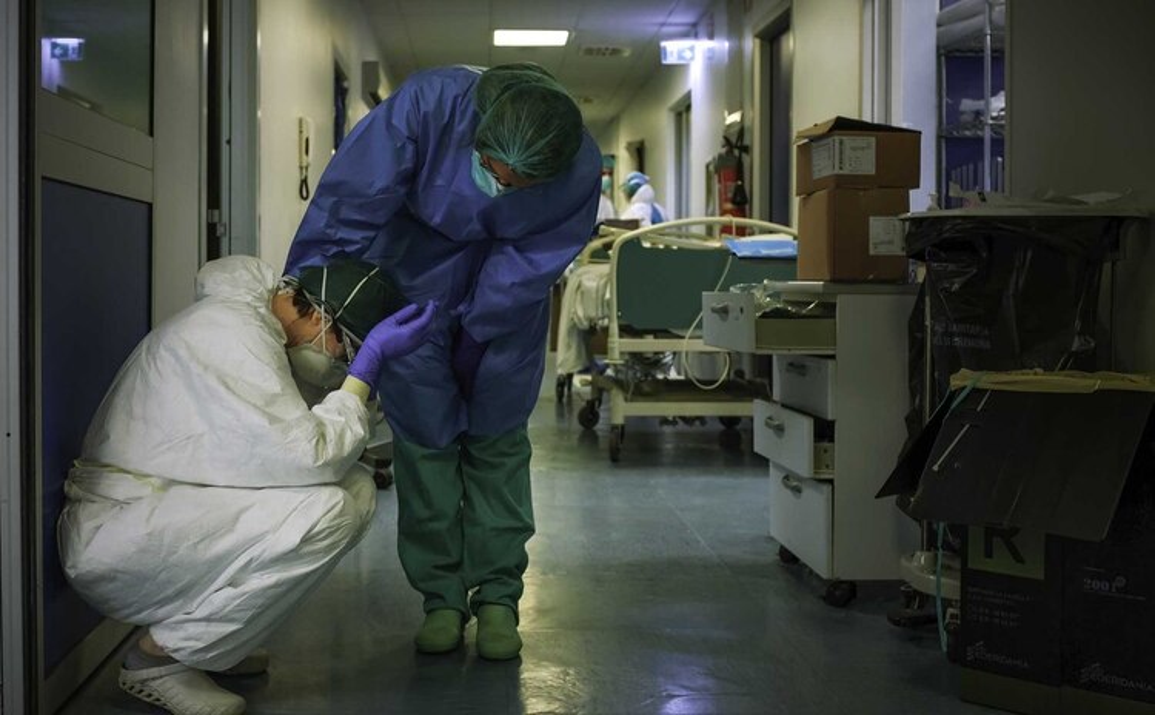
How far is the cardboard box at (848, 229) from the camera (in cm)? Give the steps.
Opposite edges: (797, 209), (908, 208)
True size: about 27.2 cm
Size in pixels = sqrt((908 - 797)^2 + (209 - 208)^2) = 111 px
Focal length: about 1180 px
Depth = focal length * true size / size in pixels = 1180 * 27.2 / 111 = 289.2 cm
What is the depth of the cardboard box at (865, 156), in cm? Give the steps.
Opposite edges: (795, 158), (921, 150)
True size: about 31.1 cm
Size in pixels = sqrt((921 - 795)^2 + (158 - 150)^2) = 126 px
Depth = focal length * true size / size in pixels = 1180 * 31.1 / 126 = 291.3 cm
